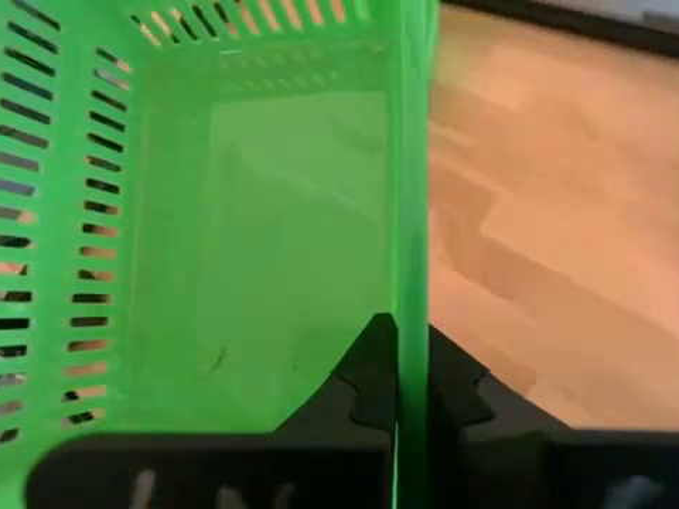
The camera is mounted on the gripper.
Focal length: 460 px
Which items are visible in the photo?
A green slotted basket, black gripper fingers and a floor.

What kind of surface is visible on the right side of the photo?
A light brown, wood-look surface.

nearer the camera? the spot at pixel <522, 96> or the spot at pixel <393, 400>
Between the spot at pixel <522, 96> and the spot at pixel <393, 400>, the one closer to the camera is the spot at pixel <393, 400>.

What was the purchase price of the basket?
The purchase price of the basket cannot be determined from the photo.

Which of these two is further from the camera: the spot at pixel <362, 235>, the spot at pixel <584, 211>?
Of the pair the spot at pixel <362, 235> and the spot at pixel <584, 211>, the one farther out is the spot at pixel <584, 211>.

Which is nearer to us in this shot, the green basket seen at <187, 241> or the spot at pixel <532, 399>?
Looking at the green basket seen at <187, 241> and the spot at pixel <532, 399>, the camera sits closer to the green basket seen at <187, 241>.

